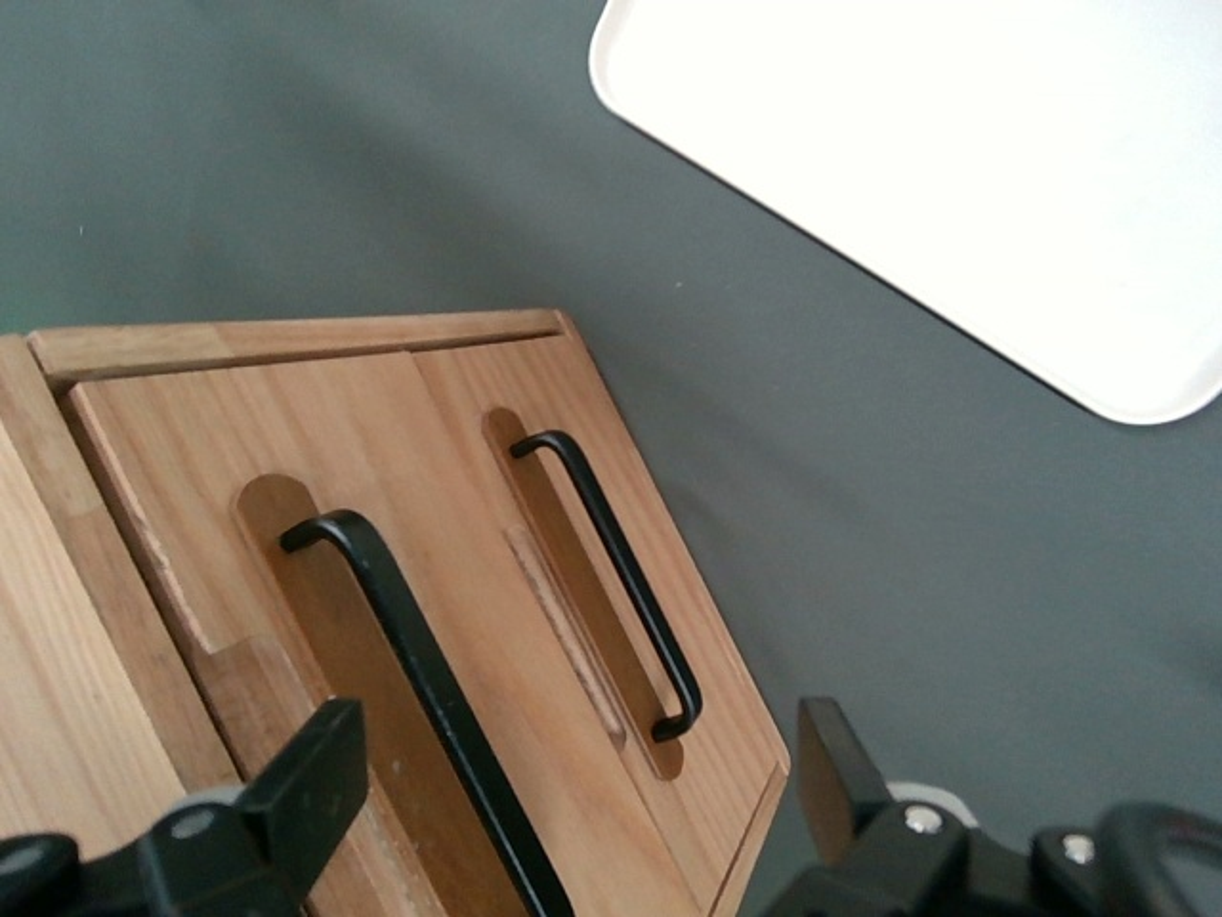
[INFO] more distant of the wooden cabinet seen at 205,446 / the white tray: the white tray
